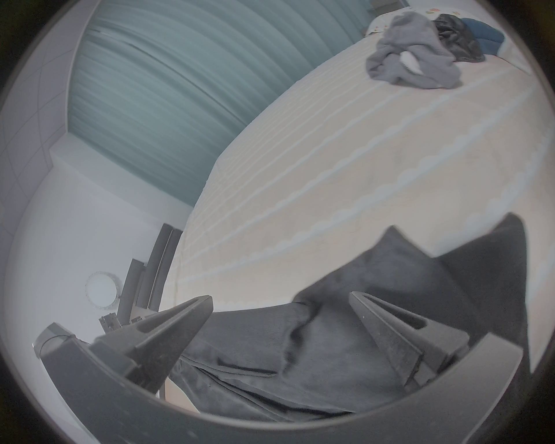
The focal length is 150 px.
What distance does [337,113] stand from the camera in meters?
0.255

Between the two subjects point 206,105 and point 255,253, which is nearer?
point 255,253

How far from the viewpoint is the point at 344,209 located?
6.40 inches

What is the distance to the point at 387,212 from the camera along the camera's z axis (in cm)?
12.5

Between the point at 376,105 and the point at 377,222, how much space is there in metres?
0.224

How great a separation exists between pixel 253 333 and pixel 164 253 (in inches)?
81.52

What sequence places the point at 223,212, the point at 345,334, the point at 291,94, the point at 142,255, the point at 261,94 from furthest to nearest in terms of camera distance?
1. the point at 142,255
2. the point at 261,94
3. the point at 291,94
4. the point at 223,212
5. the point at 345,334

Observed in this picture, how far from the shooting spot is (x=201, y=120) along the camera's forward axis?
115.5cm

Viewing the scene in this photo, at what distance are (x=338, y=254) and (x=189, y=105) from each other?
1.643m

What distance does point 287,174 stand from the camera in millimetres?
286

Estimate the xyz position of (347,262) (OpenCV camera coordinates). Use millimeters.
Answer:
(68, 39, 135)

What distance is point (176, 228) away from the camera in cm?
187.5

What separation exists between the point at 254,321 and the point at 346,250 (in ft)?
0.486

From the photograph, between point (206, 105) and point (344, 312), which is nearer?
point (344, 312)

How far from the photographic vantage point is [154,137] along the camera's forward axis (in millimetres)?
1216

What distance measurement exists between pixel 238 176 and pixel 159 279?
185.1 cm

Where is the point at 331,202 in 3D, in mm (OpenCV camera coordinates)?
(68, -24, 180)

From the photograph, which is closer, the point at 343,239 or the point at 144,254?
the point at 343,239

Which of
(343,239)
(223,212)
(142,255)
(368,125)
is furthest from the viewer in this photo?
(142,255)

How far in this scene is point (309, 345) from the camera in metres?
0.117

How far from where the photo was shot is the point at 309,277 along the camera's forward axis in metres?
0.156

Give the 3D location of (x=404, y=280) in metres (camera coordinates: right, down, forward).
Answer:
(0.100, 0.046, 0.091)

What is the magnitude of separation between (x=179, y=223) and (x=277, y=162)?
215.6 centimetres
